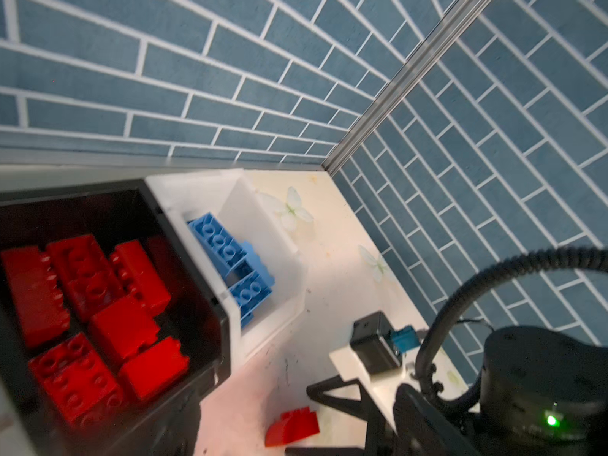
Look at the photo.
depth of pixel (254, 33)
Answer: Roughly 31.8 centimeters
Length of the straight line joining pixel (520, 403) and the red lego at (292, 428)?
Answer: Roughly 18.8 centimeters
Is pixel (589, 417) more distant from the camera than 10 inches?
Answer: No
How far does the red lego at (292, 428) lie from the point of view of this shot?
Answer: Roughly 23.6 centimeters
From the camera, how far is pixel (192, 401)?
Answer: Roughly 8.3 centimeters
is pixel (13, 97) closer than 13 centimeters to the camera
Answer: No
